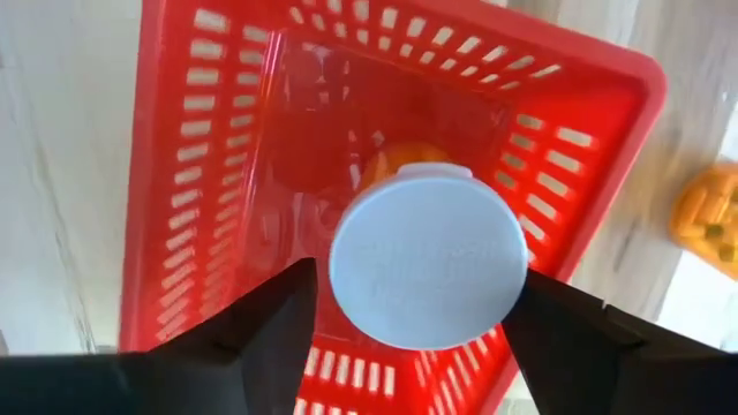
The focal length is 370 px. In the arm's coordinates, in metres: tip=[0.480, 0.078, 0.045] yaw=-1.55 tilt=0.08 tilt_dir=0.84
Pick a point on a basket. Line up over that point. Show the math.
Basket: at (577, 183)
Spot straight below the gripper: (412, 271)
Offset right in the picture ≈ 0.043 m
Offset up in the picture ≈ 0.026 m
Picture right, in the arm's axes = (cos(yaw), sin(yaw)) = (cos(-1.55), sin(-1.55)) = (0.021, -1.000)
Picture up, in the arm's axes = (-sin(yaw), cos(yaw)) = (1.000, 0.021)
Move = offset right × picture right + offset up × picture up = 0.043 × (0.021, -1.000) + 0.026 × (1.000, 0.021) = (0.027, -0.042) m
Target = tip + move = (0.480, 0.078) + (0.027, -0.042) = (0.507, 0.036) m
Distance to move = √(0.027² + (-0.042)²) = 0.050 m
Lined up already (within 0.02 m)? 0.050 ≥ 0.02, so no
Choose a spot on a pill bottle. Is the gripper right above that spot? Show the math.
Pill bottle: at (427, 268)
Spot straight below the gripper: (412, 271)
Offset right in the picture ≈ 0.001 m
Offset up in the picture ≈ 0.014 m
Picture right, in the arm's axes = (cos(yaw), sin(yaw)) = (cos(-1.55), sin(-1.55)) = (0.021, -1.000)
Picture up, in the arm's axes = (-sin(yaw), cos(yaw)) = (1.000, 0.021)
Move = offset right × picture right + offset up × picture up = 0.001 × (0.021, -1.000) + 0.014 × (1.000, 0.021) = (0.014, -0.001) m
Target = tip + move = (0.480, 0.078) + (0.014, -0.001) = (0.494, 0.077) m
Distance to move = √(0.014² + (-0.001)²) = 0.014 m
Lined up (within 0.02 m)? 0.014 < 0.02, so yes
